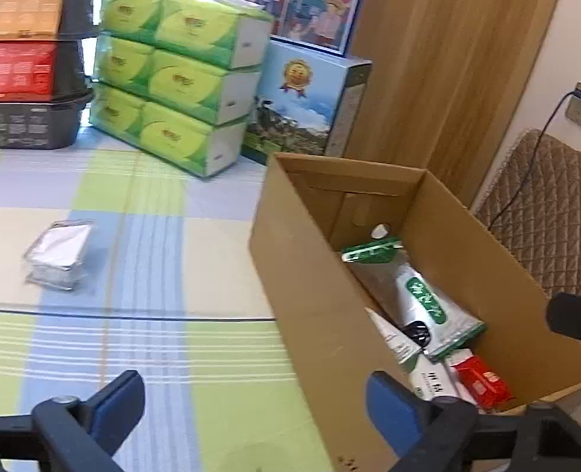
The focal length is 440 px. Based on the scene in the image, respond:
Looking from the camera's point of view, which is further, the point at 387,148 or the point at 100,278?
the point at 387,148

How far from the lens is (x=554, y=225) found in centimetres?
77.3

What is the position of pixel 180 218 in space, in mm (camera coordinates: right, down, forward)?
(-137, -24, 539)

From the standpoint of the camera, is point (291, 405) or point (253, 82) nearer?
point (291, 405)

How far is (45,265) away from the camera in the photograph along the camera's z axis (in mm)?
375

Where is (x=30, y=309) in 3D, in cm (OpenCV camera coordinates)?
(-24.4, 6.6, 36.0)

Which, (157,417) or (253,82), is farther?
(253,82)

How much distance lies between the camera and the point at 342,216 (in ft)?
1.74

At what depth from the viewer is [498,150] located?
1.00 m

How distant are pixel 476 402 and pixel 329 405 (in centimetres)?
15.2

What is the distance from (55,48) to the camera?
0.51 m

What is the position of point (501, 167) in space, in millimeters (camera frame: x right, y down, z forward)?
(473, -160, 904)

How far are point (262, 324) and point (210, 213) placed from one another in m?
0.19

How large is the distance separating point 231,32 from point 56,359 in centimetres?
42.6

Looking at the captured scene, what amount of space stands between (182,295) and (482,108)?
81.1 centimetres

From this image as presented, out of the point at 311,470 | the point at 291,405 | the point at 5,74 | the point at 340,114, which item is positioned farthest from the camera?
the point at 340,114

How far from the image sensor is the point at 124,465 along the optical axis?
271mm

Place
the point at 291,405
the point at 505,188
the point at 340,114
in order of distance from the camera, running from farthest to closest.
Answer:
the point at 505,188
the point at 340,114
the point at 291,405

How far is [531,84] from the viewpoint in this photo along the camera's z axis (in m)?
0.89

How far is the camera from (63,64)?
0.53 m

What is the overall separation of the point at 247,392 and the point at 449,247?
289 millimetres

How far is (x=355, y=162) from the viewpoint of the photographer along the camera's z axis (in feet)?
1.61

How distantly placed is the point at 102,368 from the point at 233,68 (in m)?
0.40
